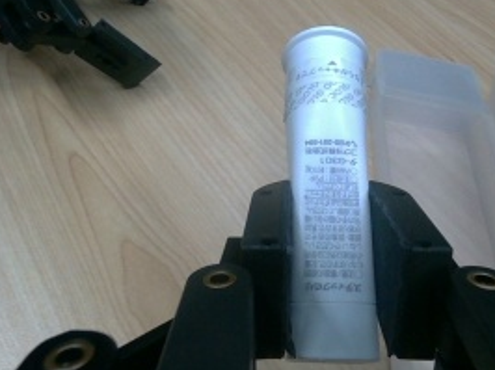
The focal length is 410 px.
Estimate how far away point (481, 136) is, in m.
0.26
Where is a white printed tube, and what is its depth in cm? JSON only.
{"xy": [324, 54], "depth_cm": 11.6}
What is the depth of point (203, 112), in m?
0.24
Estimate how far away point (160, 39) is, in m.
0.27
